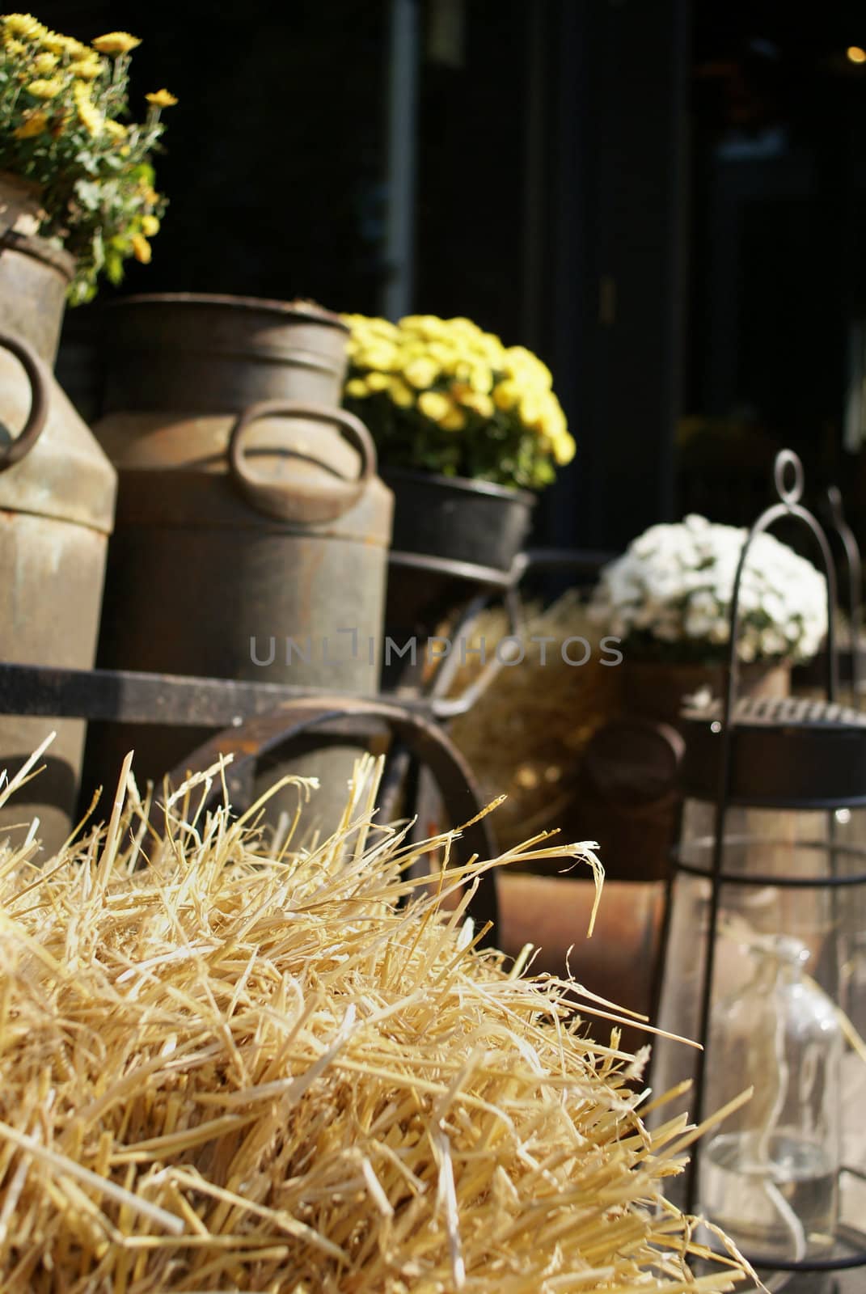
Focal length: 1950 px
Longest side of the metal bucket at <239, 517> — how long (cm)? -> 49
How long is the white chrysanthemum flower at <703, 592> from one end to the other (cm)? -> 32
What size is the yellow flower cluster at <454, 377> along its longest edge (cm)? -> 26
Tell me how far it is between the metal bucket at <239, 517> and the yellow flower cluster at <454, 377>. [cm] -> 51
